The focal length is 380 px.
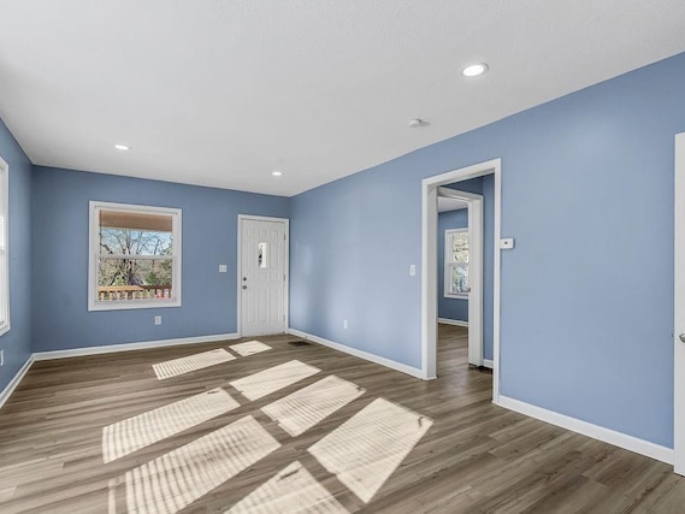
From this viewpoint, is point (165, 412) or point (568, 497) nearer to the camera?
point (568, 497)

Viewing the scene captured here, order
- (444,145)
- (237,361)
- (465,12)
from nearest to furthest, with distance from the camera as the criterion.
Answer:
(465,12) → (444,145) → (237,361)

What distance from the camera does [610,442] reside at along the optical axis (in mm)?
2647

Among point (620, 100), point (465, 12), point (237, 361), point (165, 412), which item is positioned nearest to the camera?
point (465, 12)

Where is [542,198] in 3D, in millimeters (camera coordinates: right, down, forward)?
(1646, -485, 3111)

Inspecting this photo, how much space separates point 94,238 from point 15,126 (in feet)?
6.66

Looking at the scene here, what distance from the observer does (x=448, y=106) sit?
317 cm

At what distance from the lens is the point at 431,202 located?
423 cm

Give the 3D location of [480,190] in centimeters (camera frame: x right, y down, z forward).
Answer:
(181, -86, 494)

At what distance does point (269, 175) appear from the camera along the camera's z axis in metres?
5.53

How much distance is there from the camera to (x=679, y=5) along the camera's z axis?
1.94m

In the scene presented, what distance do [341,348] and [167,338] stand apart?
8.86 feet

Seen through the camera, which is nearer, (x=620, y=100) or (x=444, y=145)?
(x=620, y=100)

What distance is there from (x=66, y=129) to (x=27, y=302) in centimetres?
232

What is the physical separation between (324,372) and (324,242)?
2.29 metres

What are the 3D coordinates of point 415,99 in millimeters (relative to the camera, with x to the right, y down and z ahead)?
(591, -1268, 3044)

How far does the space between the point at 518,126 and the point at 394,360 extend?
2.90 m

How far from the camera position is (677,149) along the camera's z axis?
2273 mm

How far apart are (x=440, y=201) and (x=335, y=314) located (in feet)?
10.3

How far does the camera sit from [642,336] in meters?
2.52

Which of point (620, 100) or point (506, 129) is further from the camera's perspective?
point (506, 129)

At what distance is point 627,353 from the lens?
2586mm

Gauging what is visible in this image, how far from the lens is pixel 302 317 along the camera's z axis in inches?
263
